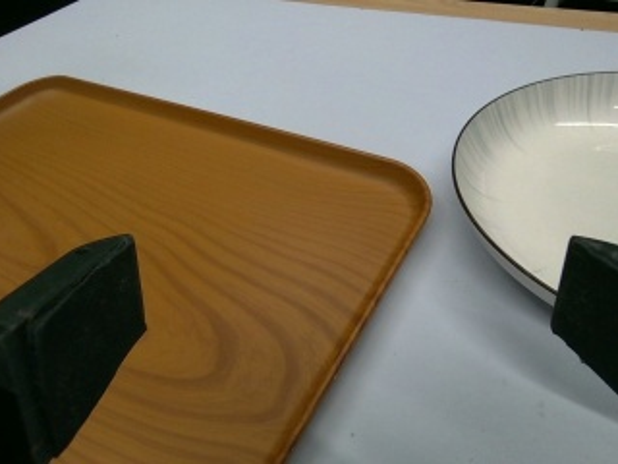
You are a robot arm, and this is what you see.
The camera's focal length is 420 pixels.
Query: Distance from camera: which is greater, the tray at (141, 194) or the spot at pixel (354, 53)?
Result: The spot at pixel (354, 53)
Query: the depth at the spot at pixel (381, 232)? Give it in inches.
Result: 8.5 inches
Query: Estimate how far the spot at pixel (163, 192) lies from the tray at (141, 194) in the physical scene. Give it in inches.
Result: 0.6 inches
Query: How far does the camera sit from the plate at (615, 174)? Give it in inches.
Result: 8.7 inches
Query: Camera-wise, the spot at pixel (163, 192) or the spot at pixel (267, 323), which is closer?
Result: The spot at pixel (267, 323)
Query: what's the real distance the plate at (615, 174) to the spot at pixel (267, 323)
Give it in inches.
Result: 7.7 inches
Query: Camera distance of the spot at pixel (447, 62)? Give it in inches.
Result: 13.1 inches
